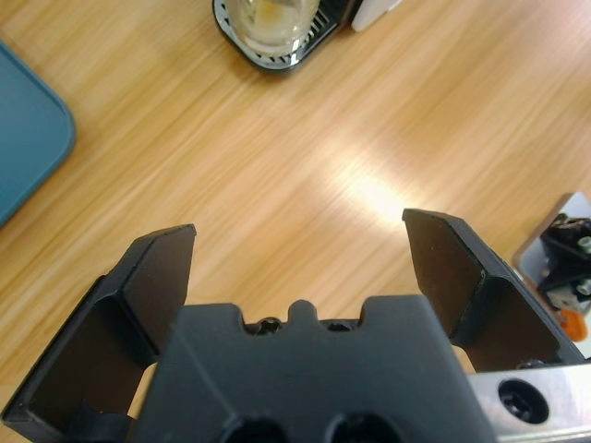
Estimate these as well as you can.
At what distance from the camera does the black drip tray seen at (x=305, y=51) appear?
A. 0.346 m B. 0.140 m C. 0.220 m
C
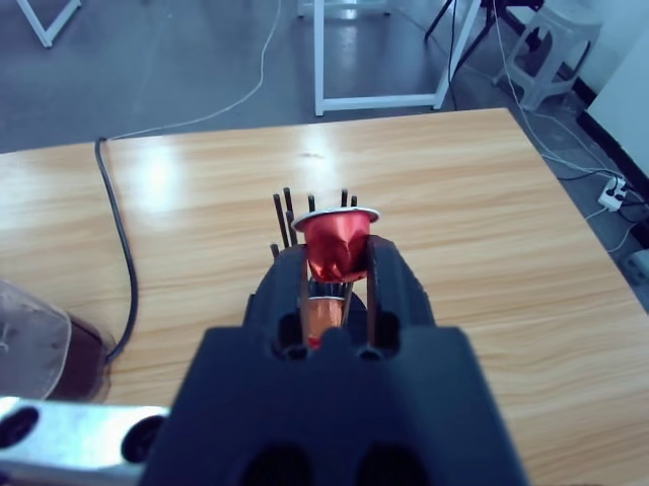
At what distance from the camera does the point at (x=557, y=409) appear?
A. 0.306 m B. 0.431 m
A
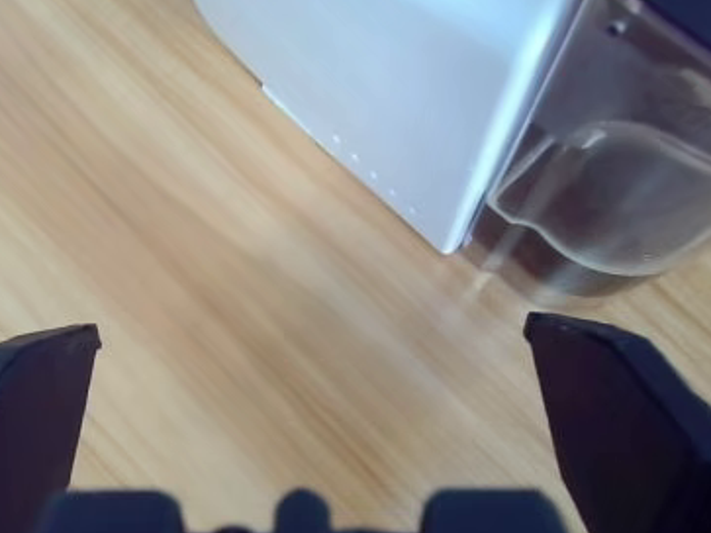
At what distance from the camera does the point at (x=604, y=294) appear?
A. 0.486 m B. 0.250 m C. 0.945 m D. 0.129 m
B
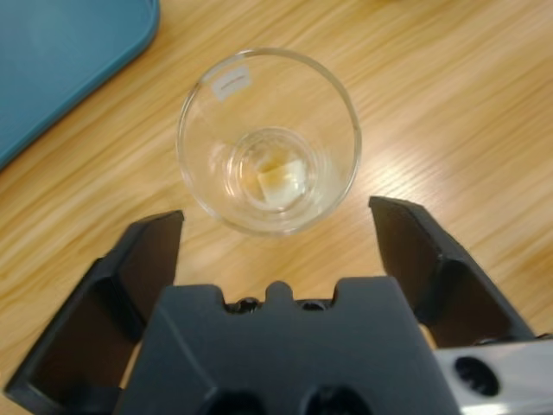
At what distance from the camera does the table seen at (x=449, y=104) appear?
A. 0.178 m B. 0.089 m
A
